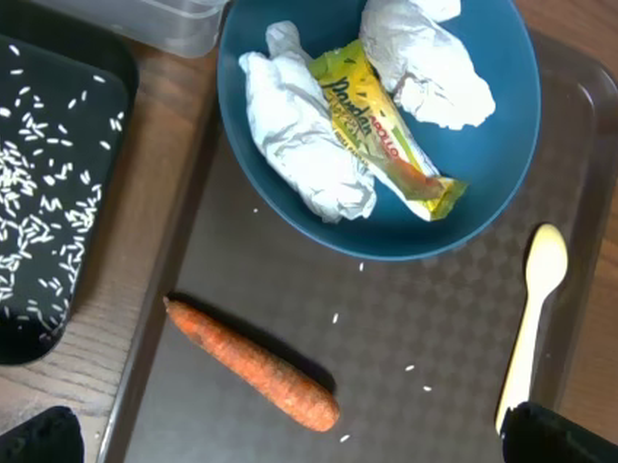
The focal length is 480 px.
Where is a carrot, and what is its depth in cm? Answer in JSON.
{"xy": [290, 390], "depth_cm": 28.9}
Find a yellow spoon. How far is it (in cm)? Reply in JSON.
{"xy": [545, 264], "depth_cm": 34.7}
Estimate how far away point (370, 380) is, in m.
0.325
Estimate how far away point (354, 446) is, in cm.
32.4
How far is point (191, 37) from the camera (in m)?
0.267
